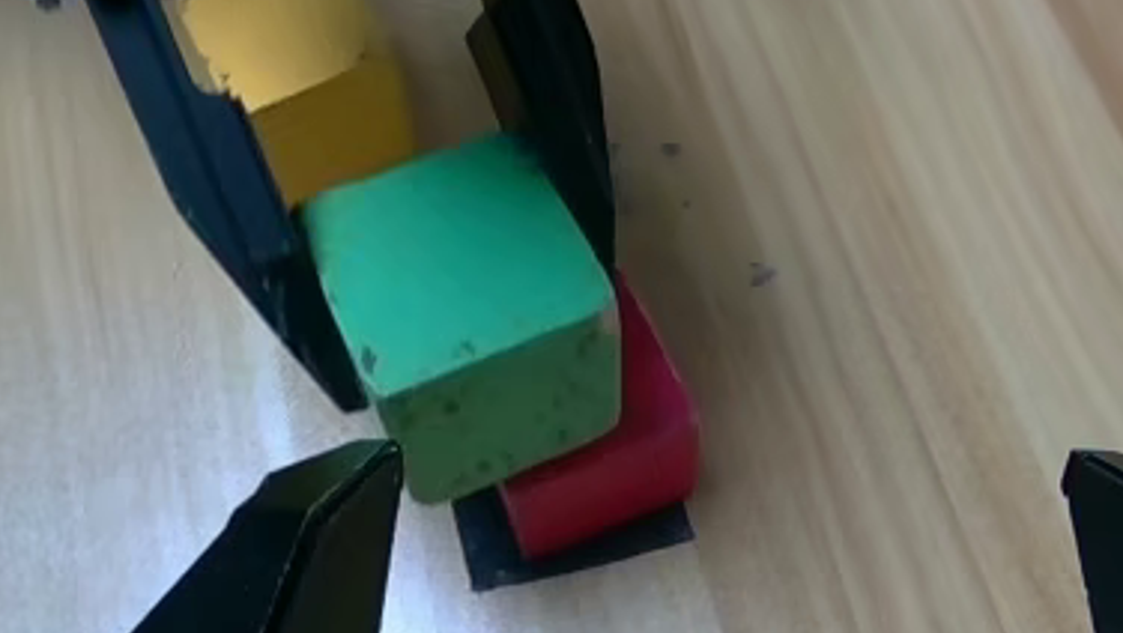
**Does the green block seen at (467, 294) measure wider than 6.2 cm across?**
no

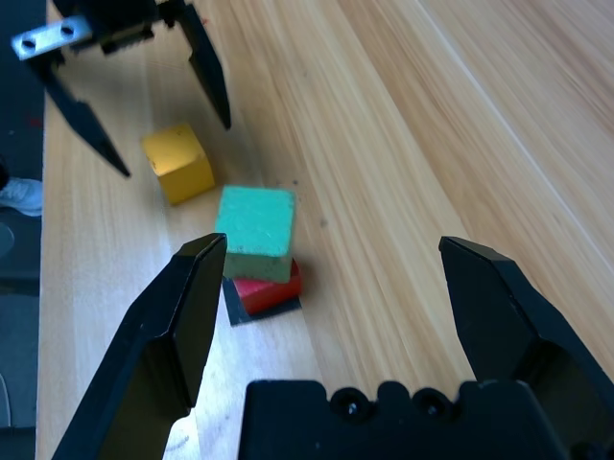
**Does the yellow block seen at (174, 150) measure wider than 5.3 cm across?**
no

